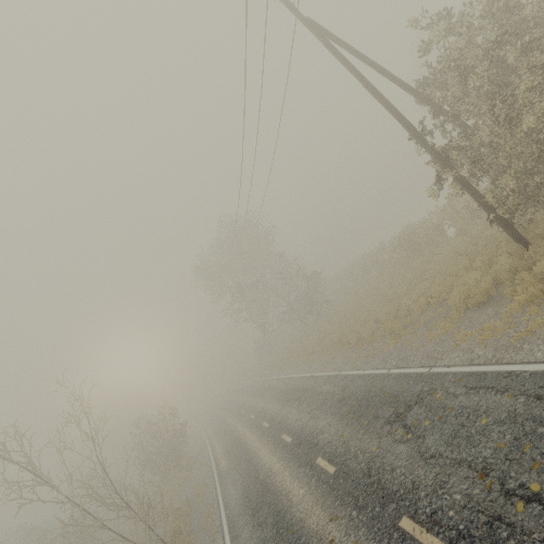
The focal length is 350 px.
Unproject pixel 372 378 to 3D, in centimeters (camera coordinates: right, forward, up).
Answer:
(370, 1251, -382)

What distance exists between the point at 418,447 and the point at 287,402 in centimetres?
1296

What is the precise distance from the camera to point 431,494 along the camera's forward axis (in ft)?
20.1

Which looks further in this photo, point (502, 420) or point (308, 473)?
point (308, 473)

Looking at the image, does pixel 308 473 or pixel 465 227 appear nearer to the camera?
pixel 308 473

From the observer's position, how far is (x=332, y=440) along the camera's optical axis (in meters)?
11.1

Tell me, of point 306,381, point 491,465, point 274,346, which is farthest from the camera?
point 274,346

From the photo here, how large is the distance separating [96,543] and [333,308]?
28931mm

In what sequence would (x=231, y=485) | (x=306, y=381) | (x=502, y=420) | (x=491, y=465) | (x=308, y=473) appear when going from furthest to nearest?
1. (x=306, y=381)
2. (x=231, y=485)
3. (x=308, y=473)
4. (x=502, y=420)
5. (x=491, y=465)

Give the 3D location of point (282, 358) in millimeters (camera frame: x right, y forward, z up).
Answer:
(1175, 32743, -7981)

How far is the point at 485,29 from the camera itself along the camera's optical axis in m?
9.05

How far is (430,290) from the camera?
14644mm

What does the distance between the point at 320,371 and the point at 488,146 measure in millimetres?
14110

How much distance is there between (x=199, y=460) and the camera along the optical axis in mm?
29456

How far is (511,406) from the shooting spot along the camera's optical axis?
6117 millimetres

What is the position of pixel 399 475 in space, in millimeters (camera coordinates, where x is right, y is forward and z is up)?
(2669, 7250, -4197)

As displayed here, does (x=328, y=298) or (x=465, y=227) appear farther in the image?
(x=328, y=298)

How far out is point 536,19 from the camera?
9325 millimetres

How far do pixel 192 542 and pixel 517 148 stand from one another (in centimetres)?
1928

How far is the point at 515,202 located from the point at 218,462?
21568 mm

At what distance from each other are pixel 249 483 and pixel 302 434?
10.5 feet

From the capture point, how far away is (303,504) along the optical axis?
967cm

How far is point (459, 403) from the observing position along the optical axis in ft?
24.3
